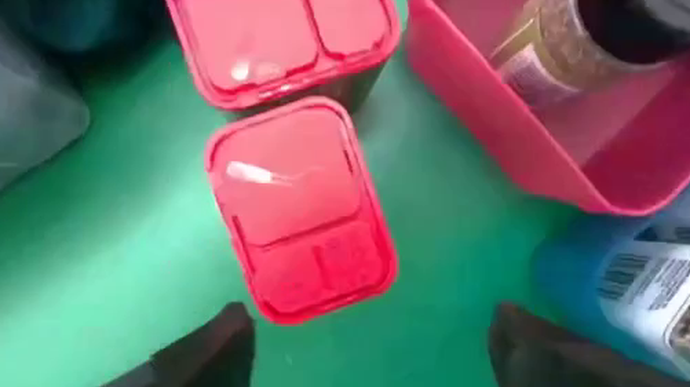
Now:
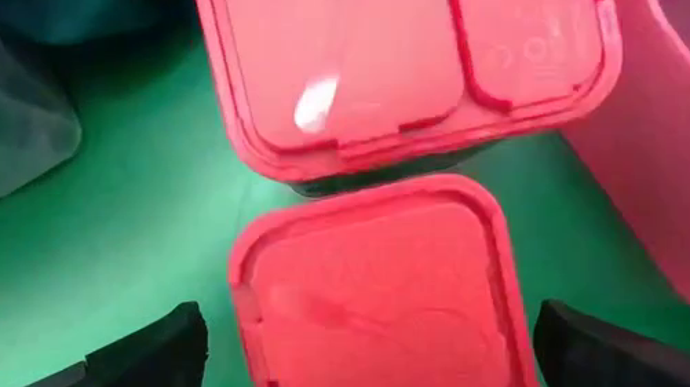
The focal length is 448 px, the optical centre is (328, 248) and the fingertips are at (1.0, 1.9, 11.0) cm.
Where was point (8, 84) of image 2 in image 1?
[45, 80]
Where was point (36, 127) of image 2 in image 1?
[62, 107]
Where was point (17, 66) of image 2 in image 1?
[48, 68]
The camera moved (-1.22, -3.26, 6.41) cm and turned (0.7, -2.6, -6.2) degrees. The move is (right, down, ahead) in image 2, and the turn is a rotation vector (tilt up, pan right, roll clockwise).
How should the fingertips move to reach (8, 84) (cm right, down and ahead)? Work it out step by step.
In image 1: (45, 80)
Lens distortion: small
With the camera's turn undone = (45, 80) rotated by (-0.7, 2.6, 6.2) degrees = (93, 63)
Shift in x = 93 - 8 = 85 px
Pixels from centre = 93 - 328 = -235 px
Depth = (focal length * move right - pixels from centre * move ahead) / shift = (448 * (-1.22) - (-235) * 6.41) / 85 = (-546.56 - (-1506.35)) / 85 = 959.79 / 85 = 11.3 cm
Right of the camera = (x - centre x) * depth / focal length = (8 - 328) * 11.3 / 448 = -8.1 cm
Down from the camera = (y - centre y) * depth / focal length = (84 - 248) * 11.3 / 448 = -4.1 cm
Offset = (right, down, depth) - fingertips = (-8.1, -4.1, 11.3) - (1.0, 1.9, 11.0) = (-9.1, -6.0, 0.3) cm
Between the fingers? no
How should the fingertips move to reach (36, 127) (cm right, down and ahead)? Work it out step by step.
In image 1: (62, 107)
Lens distortion: small
With the camera's turn undone = (62, 107) rotated by (-0.7, 2.6, 6.2) degrees = (106, 90)
Shift in x = 106 - 36 = 70 px
Pixels from centre = 106 - 328 = -222 px
Depth = (focal length * move right - pixels from centre * move ahead) / shift = (448 * (-1.22) - (-222) * 6.41) / 70 = (-546.56 - (-1423.02)) / 70 = 876.46 / 70 = 12.5 cm
Right of the camera: about -8.3 cm
Down from the camera: about -3.4 cm
Offset = (right, down, depth) - fingertips = (-8.3, -3.4, 12.5) - (1.0, 1.9, 11.0) = (-9.3, -5.3, 1.5) cm
Between the fingers? no
